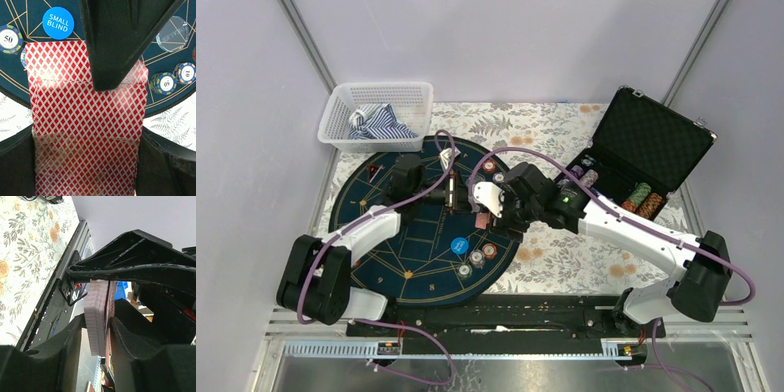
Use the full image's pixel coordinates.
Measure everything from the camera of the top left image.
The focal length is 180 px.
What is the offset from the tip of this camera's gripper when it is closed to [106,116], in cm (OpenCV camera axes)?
(1.5, -0.9, -5.0)

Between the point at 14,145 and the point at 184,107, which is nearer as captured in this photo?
the point at 14,145

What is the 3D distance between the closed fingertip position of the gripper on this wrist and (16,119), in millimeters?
193

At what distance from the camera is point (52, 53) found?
9.2 cm

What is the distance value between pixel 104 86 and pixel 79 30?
231mm

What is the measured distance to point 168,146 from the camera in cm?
8.8

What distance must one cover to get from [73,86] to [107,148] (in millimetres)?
41

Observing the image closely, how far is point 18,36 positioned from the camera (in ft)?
0.83

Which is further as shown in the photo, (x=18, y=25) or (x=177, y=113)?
(x=177, y=113)

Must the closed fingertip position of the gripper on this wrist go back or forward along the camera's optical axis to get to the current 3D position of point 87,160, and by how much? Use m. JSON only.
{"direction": "back", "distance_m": 0.046}

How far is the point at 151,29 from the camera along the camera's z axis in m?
0.08

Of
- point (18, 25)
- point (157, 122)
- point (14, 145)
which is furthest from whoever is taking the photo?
point (157, 122)

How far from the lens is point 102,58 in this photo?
0.09 metres

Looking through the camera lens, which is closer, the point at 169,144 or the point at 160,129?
the point at 169,144

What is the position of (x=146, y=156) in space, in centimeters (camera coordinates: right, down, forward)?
(2.5, 3.1, 9.4)

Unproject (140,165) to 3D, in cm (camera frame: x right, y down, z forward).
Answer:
(2.5, 3.9, 10.4)

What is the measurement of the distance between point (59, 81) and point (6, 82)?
0.726ft

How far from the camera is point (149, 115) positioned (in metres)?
0.35

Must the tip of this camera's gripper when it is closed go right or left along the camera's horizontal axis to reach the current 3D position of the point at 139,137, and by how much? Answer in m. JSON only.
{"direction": "right", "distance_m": 0.034}

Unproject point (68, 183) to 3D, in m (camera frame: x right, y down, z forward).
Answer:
(-0.018, 0.052, 0.105)

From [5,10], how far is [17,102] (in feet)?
0.47

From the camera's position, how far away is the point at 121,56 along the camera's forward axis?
0.281 feet

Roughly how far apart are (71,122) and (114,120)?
0.02 meters

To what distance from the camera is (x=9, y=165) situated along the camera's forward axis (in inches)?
2.88

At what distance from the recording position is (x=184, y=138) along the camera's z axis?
0.39 m

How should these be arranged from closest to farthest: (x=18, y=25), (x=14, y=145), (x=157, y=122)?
(x=14, y=145)
(x=18, y=25)
(x=157, y=122)

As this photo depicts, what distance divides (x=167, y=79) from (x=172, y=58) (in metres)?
0.05
